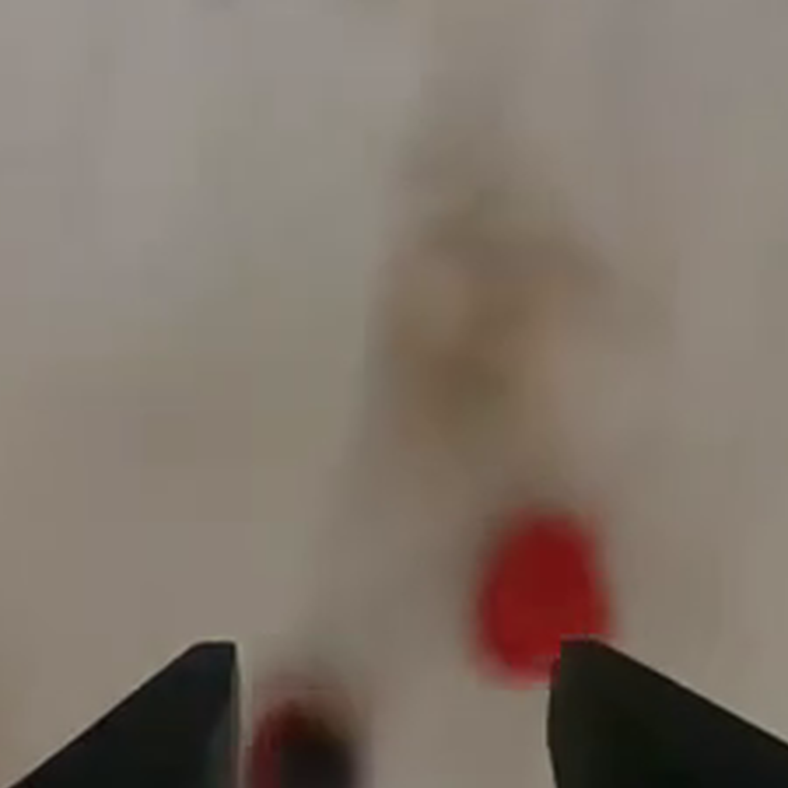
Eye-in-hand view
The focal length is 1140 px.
Want the small red berry at column 541, row 593 farther from the image centre? Push it from which side, left or right?
(A) right
(B) left
B
Suppose a tracker confused the two and placed the small red berry at column 541, row 593 at the dark berry at column 306, row 768's location. In the image, is its error toward the right or left?
(A) left
(B) right
A
